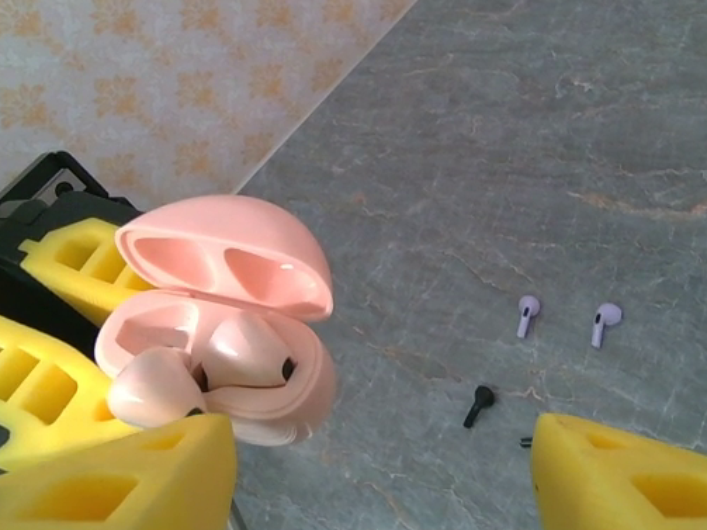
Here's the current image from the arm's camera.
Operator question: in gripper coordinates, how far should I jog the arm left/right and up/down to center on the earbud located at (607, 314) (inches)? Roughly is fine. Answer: It's 6 in to the right and 6 in down.
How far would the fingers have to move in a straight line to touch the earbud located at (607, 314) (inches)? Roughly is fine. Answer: The earbud located at (607, 314) is 13 in away.
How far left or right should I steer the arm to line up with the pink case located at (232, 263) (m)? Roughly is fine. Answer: That's 0.03 m to the left.
